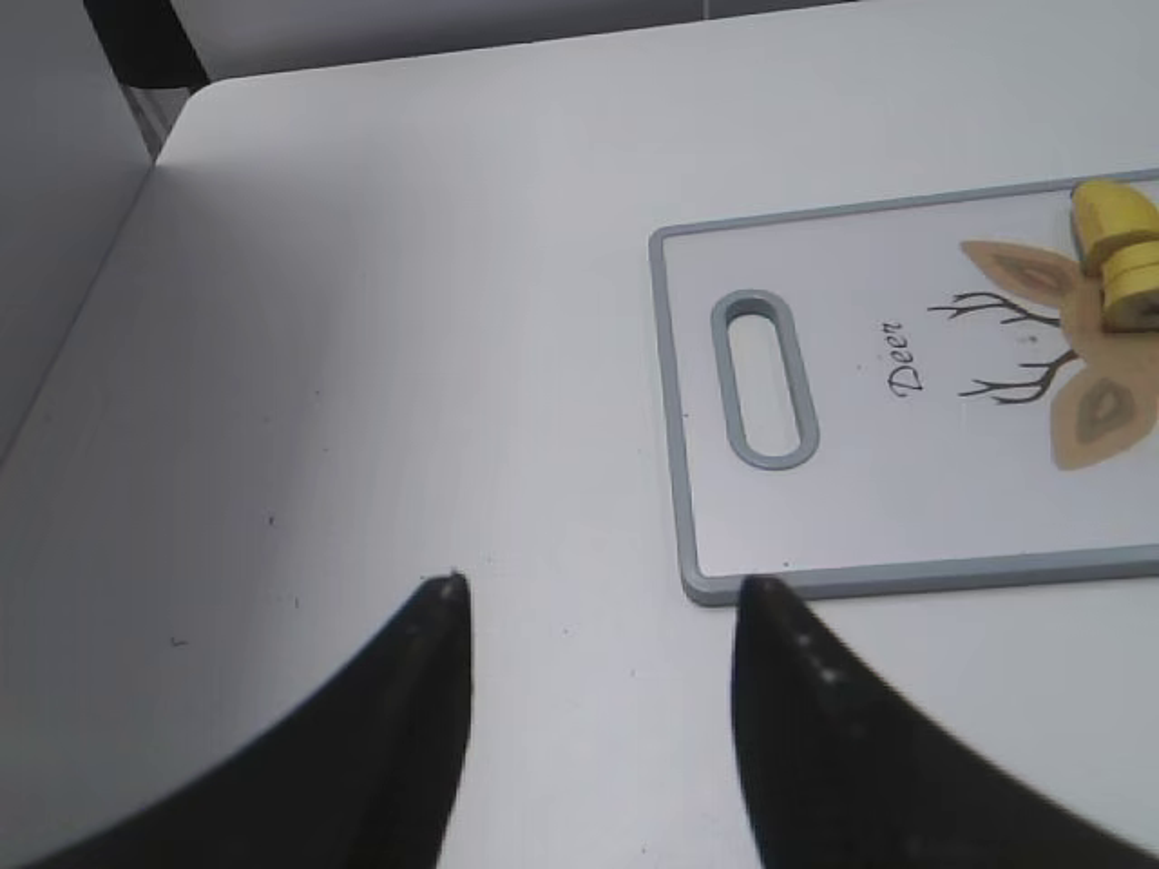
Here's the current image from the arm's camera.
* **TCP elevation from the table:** 21.6 centimeters
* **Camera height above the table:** 32.9 centimeters
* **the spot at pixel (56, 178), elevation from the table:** 5.5 centimeters
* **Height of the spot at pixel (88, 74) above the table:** 7.1 centimeters
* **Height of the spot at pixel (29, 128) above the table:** 8.4 centimeters
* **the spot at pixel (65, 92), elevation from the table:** 7.7 centimeters
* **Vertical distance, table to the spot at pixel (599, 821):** 0.0 centimeters
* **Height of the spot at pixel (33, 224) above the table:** 5.3 centimeters
